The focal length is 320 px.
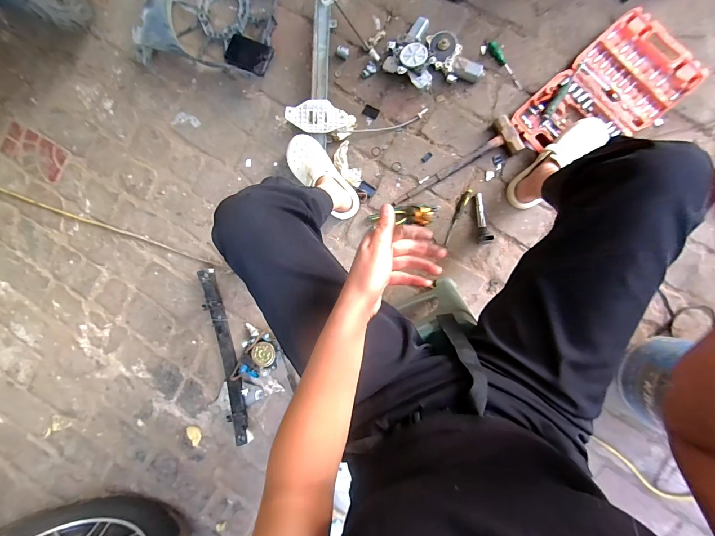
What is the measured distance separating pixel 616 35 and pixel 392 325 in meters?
0.936

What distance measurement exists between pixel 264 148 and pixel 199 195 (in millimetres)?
240

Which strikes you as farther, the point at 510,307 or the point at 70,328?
the point at 70,328

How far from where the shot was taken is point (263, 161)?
0.943 m

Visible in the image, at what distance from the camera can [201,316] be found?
0.998 meters

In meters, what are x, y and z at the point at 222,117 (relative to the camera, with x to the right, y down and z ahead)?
(-0.399, -0.444, 0.948)

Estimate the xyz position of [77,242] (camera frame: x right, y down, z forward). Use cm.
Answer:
(-89.6, -8.0, 102.4)

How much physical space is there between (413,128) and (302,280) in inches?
24.68

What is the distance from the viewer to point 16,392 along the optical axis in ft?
3.707

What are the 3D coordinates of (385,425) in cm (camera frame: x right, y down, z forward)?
(3.7, 20.8, 42.1)

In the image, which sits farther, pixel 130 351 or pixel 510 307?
pixel 130 351

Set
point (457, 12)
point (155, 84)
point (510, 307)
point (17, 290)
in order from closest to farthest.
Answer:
point (510, 307) → point (457, 12) → point (155, 84) → point (17, 290)

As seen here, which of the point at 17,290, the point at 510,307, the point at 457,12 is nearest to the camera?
the point at 510,307

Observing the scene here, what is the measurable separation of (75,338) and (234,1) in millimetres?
1155

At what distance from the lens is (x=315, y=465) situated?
33.2 cm

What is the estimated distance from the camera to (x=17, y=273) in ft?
3.488

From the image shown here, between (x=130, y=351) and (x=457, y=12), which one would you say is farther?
(x=130, y=351)

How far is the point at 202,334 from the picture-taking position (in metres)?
1.004

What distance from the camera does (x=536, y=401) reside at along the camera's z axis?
42.1cm

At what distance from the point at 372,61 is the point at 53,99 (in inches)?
38.63

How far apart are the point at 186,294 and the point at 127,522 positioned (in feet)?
2.326

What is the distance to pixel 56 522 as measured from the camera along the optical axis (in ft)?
3.045

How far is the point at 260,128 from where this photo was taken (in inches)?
36.98
